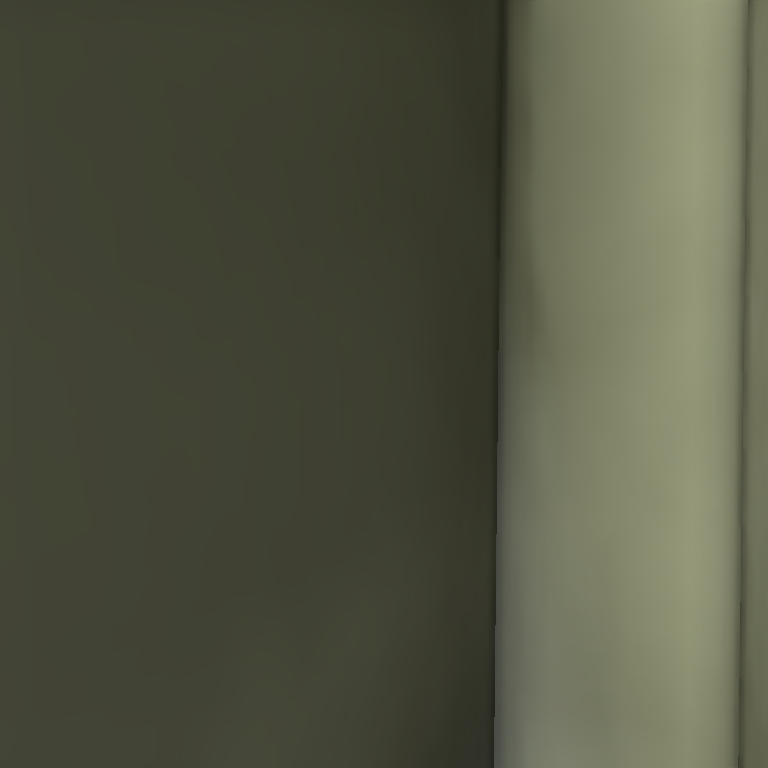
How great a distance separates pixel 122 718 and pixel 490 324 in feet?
1.547

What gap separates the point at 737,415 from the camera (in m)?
0.495

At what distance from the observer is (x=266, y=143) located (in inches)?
8.60

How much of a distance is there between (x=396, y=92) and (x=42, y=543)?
1.036ft

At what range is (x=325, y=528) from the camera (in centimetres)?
26.4

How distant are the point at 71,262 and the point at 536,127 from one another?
0.556 metres

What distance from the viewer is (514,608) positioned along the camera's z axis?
1.917 ft

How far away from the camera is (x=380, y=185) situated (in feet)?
1.036

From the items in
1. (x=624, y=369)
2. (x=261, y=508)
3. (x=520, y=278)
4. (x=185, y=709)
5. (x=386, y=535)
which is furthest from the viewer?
(x=520, y=278)

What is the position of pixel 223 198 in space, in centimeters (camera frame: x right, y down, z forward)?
(-6.0, -6.9, 19.6)

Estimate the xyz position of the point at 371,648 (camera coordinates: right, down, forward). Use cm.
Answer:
(-0.7, 15.6, 31.2)

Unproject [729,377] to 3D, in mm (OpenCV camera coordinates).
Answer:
(326, -6, 498)

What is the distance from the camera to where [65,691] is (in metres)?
0.143

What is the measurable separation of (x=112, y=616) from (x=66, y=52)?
0.158m

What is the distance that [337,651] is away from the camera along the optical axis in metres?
0.276

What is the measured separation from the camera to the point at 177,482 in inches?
7.00

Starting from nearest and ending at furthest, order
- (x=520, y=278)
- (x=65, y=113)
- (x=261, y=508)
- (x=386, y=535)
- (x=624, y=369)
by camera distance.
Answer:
(x=65, y=113), (x=261, y=508), (x=386, y=535), (x=624, y=369), (x=520, y=278)

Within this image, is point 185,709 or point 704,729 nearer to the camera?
point 185,709

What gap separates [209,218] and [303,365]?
0.079m

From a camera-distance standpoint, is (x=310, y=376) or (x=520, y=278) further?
(x=520, y=278)

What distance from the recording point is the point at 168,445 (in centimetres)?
17.4

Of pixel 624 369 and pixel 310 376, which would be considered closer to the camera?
pixel 310 376

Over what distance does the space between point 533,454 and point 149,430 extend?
47.6cm
